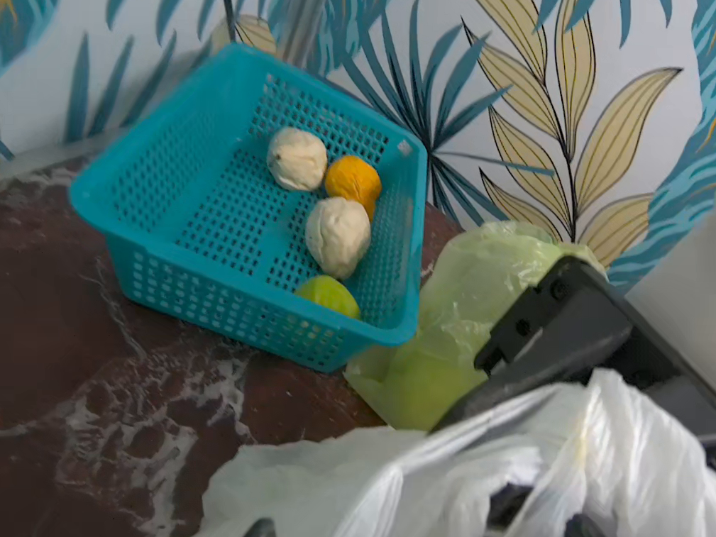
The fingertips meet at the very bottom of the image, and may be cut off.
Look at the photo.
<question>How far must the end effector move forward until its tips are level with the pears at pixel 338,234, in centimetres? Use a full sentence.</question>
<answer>In the gripper's forward direction, the gap from the tips to the pears at pixel 338,234 measures 40.1 cm.</answer>
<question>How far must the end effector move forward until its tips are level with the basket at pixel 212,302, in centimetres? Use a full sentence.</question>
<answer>In the gripper's forward direction, the gap from the tips to the basket at pixel 212,302 measures 26.4 cm.</answer>
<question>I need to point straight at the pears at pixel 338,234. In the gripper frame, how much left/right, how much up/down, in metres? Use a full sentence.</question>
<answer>The in-plane displacement from the gripper axis to the pears at pixel 338,234 amounts to 0.087 m left and 0.113 m down.</answer>
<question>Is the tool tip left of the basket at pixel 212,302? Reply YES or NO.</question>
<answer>NO</answer>
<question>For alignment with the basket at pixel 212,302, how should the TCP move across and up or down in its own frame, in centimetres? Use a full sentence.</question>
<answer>The alignment correction needed for the basket at pixel 212,302 in the gripper frame is 16.6 cm left and 10.8 cm down.</answer>
